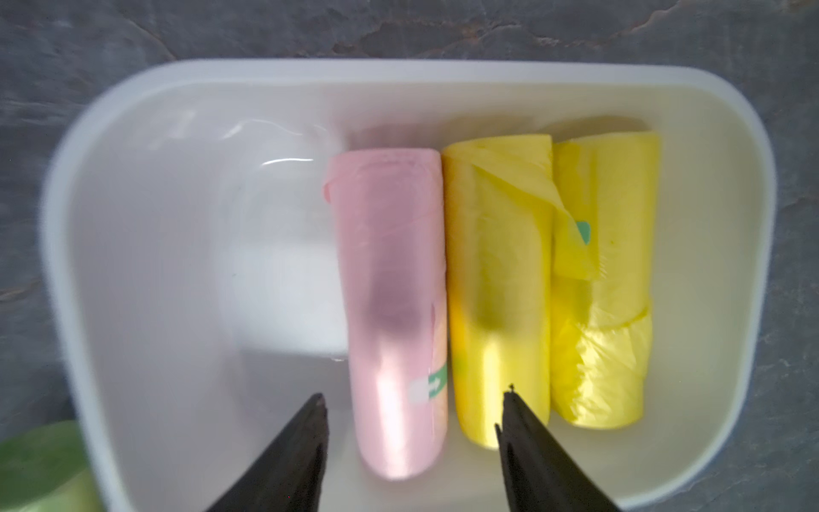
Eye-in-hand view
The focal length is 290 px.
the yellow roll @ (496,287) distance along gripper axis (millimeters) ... 37
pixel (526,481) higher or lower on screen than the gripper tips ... lower
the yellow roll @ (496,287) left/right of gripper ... right
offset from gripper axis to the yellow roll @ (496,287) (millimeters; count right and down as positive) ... (35, -23)
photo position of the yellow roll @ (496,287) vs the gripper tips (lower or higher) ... higher
